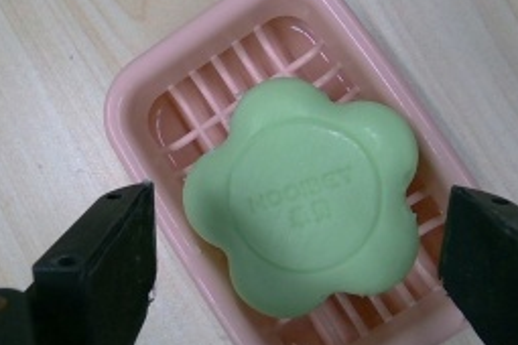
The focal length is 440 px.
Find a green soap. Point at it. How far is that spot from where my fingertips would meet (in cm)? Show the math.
Where the fingertips would meet: pixel (290, 204), depth ≈ 11.2 cm
Green soap: pixel (295, 203), depth ≈ 11.2 cm
Forward = object depth - fingertip depth = 11.2 - 11.2 = 0.0 cm
Right of the fingertips ≈ 0.1 cm
Down from the fingertips ≈ 0.0 cm
Distance = sqrt(forward^2 + right^2 + down^2) = sqrt(0.0^2 + 0.1^2 + 0.0^2) = 0.1 cm
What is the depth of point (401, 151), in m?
0.11
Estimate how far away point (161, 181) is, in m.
0.14
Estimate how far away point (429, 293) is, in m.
0.14
